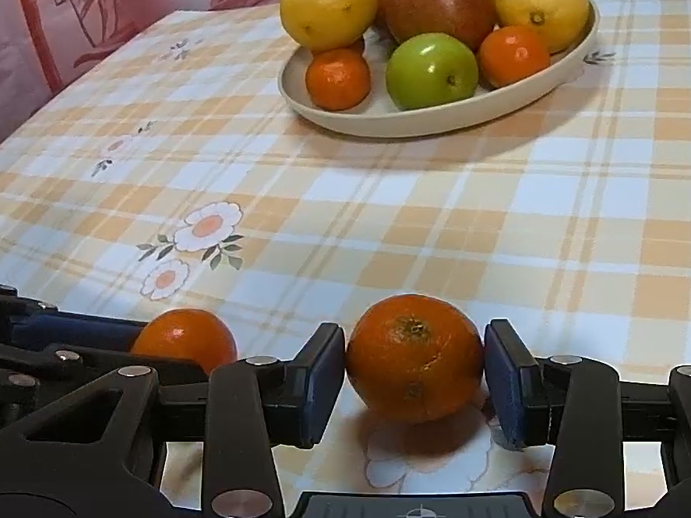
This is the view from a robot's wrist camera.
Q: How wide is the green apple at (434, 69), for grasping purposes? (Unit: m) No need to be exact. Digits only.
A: 0.05
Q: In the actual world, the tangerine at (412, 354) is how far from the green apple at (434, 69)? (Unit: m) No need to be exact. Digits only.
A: 0.17
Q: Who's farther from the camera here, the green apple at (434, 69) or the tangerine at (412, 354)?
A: green apple
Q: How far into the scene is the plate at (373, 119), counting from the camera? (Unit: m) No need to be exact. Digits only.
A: 0.28
